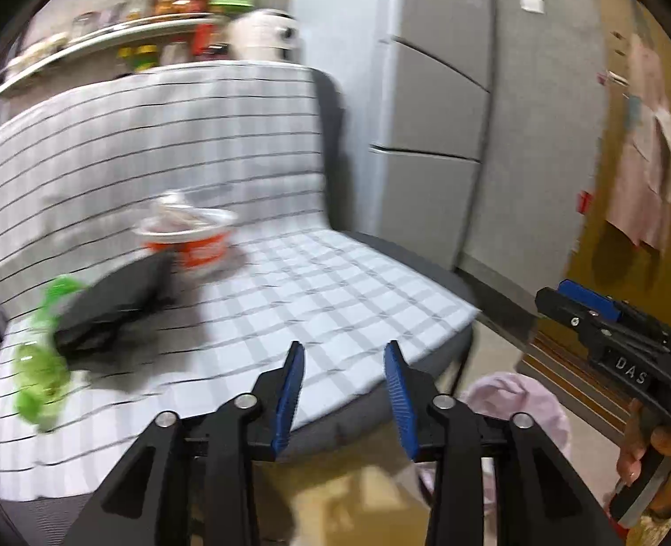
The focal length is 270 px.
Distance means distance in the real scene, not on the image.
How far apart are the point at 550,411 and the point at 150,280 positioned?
678 mm

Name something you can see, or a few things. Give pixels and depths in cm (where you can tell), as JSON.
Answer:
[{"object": "grey fridge", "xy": [437, 126], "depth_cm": 60.5}, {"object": "checked chair seat", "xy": [331, 290], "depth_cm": 33.9}, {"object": "black wrapper", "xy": [111, 307], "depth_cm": 17.1}, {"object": "pink bag-lined bin", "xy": [517, 405], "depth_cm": 42.0}, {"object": "yellow wall", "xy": [601, 249]}, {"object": "green plastic wrapper", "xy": [40, 378]}]

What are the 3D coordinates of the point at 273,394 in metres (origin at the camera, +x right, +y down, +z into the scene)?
(-0.021, 0.040, 0.082)

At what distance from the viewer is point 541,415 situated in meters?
0.38

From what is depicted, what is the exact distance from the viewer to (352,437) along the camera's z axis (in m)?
0.19

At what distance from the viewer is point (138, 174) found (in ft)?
1.04

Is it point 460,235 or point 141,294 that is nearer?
point 141,294

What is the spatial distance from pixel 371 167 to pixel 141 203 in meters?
0.48

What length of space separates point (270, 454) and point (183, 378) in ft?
0.57

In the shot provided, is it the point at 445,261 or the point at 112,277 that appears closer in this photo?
the point at 112,277

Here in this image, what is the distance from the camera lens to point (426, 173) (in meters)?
0.66

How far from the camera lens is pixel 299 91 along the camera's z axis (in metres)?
0.44

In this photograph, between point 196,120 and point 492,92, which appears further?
point 492,92

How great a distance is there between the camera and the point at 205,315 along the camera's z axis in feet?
0.90

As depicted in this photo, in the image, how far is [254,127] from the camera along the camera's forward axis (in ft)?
1.35

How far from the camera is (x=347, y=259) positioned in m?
0.41

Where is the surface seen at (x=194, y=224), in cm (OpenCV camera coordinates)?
(-17.2, -6.0, 29.7)

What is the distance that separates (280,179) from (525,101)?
0.90 metres
